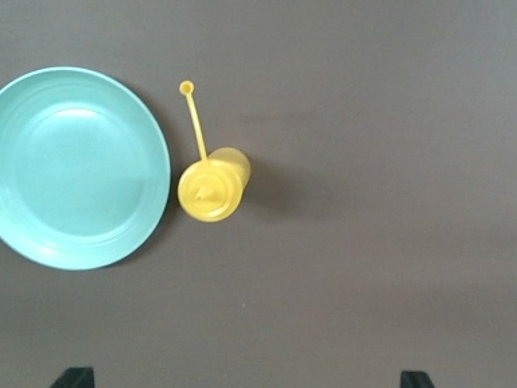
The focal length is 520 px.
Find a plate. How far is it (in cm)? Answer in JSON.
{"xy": [69, 155], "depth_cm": 52.4}
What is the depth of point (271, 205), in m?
0.534
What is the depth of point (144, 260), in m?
0.545
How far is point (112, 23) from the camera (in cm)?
51.0
